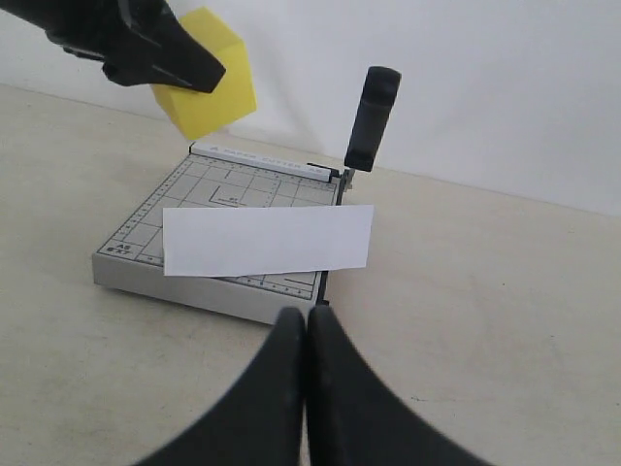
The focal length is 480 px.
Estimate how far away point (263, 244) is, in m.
0.414
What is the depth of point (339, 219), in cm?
46.0
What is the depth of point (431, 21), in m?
0.574
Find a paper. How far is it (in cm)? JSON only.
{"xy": [210, 242], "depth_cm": 40.5}
